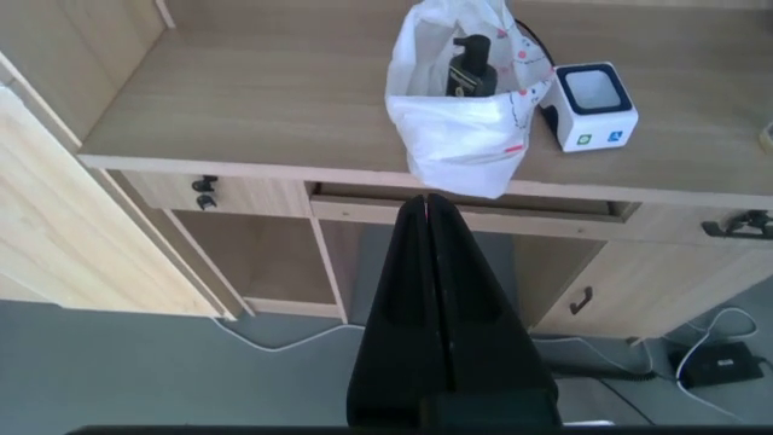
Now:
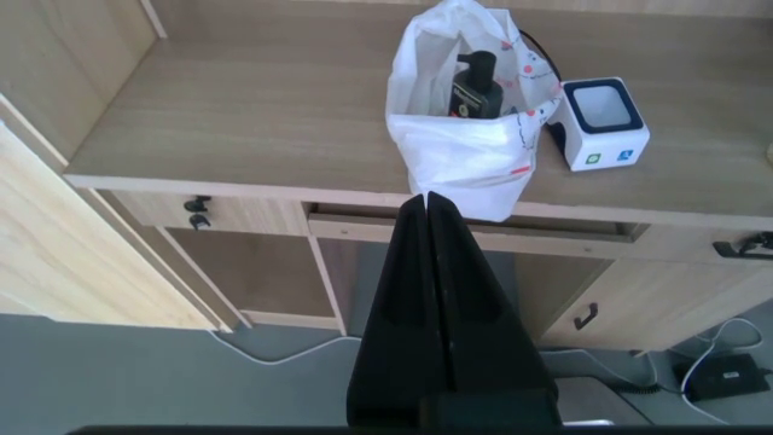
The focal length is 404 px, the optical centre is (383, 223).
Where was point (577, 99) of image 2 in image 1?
[569, 83]
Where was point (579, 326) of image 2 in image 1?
[574, 312]
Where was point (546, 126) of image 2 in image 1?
[539, 108]
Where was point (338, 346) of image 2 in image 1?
[340, 334]
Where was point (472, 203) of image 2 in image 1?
[468, 181]
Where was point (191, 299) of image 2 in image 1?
[196, 284]
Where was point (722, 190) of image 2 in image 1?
[709, 170]
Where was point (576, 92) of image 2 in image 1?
[569, 76]
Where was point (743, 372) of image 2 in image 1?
[737, 360]
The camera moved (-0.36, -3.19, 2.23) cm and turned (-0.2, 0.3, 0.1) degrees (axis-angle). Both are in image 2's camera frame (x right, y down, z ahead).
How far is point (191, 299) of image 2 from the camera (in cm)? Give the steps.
Match in image 1: (196, 284)
Lens distortion: small
Corrected for the turn = (196, 284) rotated by (0.2, -0.3, -0.1) degrees = (194, 283)
Parallax in y = 283 - 299 = -16 px
Pixels from centre = 283 - 223 = 60 px
Depth = (focal length * move down - pixels from centre * move ahead) / parallax = (404 * (-3.19) - 60 * 2.23) / (-16) = (-1288.76 - 133.8) / (-16) = -1422.56 / (-16) = 88.9 cm
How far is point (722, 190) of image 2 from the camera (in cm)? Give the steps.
Match in image 1: (709, 170)
Lens distortion: small
Corrected for the turn = (709, 170) rotated by (0.2, -0.3, -0.1) degrees = (706, 168)
Parallax in y = 168 - 190 = -22 px
Pixels from centre = 168 - 223 = -55 px
Depth = (focal length * move down - pixels from centre * move ahead) / parallax = (404 * (-3.19) - (-55) * 2.23) / (-22) = (-1288.76 - (-122.65)) / (-22) = -1166.11 / (-22) = 53.0 cm
